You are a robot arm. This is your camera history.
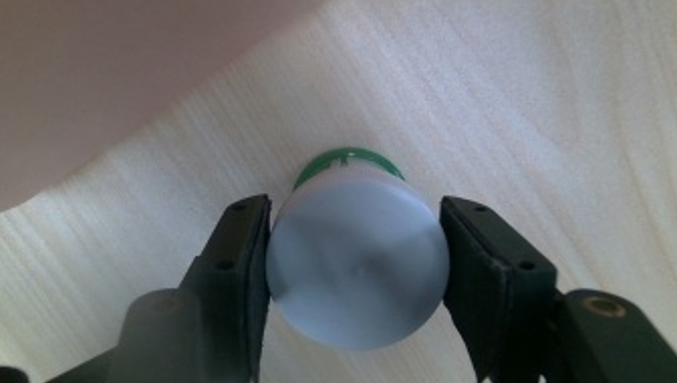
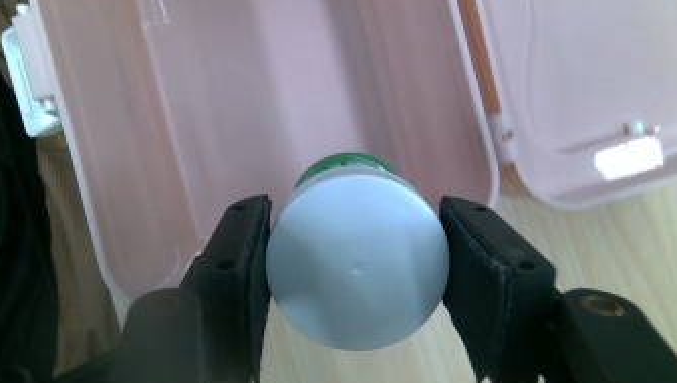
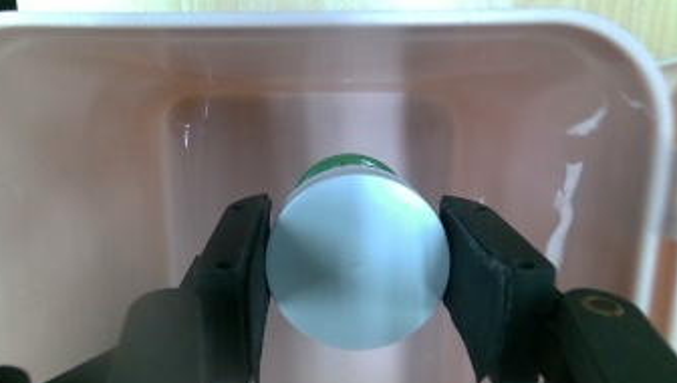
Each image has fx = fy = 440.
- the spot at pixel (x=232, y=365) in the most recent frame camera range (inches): 3
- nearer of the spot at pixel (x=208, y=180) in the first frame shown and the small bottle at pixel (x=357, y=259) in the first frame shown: small bottle at pixel (x=357, y=259) in the first frame shown
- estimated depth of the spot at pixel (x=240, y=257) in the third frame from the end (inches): 3
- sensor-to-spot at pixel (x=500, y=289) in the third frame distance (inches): 3
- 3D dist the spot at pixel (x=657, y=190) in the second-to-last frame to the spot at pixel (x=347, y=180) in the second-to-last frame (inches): 12
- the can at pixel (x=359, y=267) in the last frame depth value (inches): 4
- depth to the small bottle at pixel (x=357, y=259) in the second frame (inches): 4
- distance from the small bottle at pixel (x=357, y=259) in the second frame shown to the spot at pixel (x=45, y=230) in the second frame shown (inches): 14
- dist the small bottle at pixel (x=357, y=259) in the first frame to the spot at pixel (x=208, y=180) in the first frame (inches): 3
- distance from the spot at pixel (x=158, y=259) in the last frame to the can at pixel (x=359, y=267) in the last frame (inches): 6
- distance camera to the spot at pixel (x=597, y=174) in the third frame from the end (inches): 6
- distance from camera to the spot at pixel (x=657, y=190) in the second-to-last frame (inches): 12
